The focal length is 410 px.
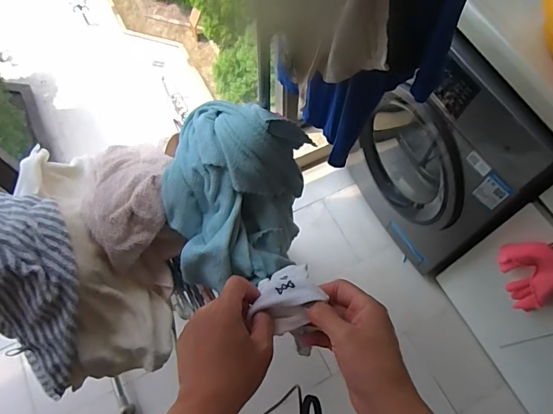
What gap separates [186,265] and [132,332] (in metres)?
0.193

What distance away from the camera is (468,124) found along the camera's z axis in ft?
3.963

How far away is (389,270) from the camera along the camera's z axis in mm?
1533

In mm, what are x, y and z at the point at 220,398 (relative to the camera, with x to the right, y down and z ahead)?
(-48, 167, 359)

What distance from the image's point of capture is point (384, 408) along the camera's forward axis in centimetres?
34.6

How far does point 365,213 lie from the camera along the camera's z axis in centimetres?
162.4

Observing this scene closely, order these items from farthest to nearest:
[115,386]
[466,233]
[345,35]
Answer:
[115,386]
[466,233]
[345,35]

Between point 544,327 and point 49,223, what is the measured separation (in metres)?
1.232

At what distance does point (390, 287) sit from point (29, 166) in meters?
1.208

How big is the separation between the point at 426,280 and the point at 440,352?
0.826 ft

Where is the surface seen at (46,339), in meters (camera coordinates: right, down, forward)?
(-0.436, 0.253, 0.796)

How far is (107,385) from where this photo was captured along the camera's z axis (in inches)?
53.13

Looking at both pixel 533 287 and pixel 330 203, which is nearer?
pixel 533 287

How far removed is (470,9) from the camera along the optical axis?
87.1 centimetres

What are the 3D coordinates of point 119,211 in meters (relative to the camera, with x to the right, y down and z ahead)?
(-0.305, 0.010, 0.814)

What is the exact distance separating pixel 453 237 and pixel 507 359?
0.463 m

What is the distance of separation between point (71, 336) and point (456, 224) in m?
0.980

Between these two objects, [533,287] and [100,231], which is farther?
[533,287]

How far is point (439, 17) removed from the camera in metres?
0.453

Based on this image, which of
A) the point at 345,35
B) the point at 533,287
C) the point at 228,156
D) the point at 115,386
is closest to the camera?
the point at 345,35

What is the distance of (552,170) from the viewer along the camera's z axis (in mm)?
800

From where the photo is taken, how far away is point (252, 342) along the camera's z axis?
1.265ft

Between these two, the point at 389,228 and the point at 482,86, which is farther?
the point at 389,228
